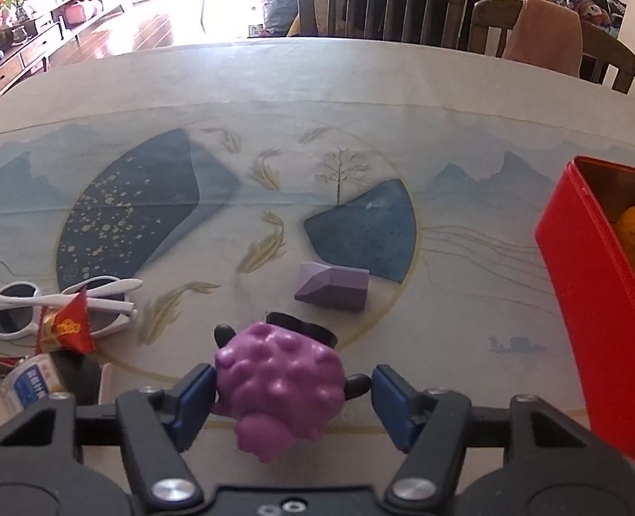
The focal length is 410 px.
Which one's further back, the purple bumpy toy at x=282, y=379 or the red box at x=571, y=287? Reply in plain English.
The red box.
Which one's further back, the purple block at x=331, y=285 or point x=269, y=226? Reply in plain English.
Point x=269, y=226.
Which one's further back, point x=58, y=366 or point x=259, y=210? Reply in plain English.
Point x=259, y=210.
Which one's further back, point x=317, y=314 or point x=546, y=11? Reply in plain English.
Point x=546, y=11.
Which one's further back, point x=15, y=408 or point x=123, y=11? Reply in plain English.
Point x=123, y=11.
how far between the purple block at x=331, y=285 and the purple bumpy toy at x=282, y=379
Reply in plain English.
They're about 0.088 m apart.
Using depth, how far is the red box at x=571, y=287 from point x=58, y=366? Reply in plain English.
Somewhere around 0.276 m.
